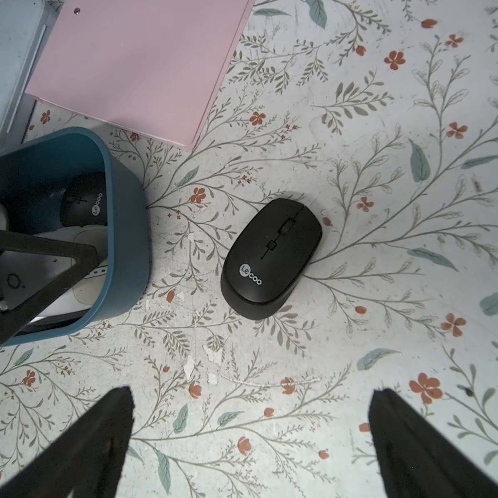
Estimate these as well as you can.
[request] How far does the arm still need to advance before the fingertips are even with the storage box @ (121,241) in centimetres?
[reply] 13.6
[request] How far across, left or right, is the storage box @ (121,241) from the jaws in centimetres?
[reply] left: 10.6
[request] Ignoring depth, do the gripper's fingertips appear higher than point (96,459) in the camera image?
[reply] yes
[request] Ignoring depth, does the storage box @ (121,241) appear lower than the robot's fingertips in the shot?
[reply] no
